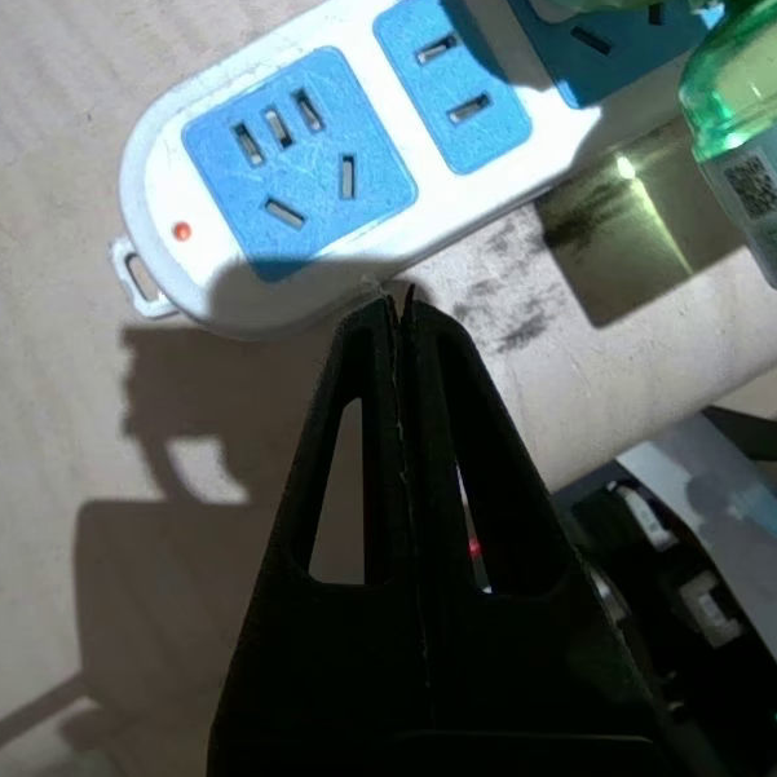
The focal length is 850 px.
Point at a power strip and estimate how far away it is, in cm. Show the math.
Pixel: (393, 118)
Edges: (326, 1), (461, 235)
Apparent size = √((461 − 326)² + (235 − 1)²) = 270 px
True size ≈ 5.2 cm
Depth = focal length × true size / apparent size = 850 × 5.2 / 270 = 16.4 cm
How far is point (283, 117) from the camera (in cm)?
16.4
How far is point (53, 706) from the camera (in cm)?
20.3
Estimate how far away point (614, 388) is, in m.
0.199
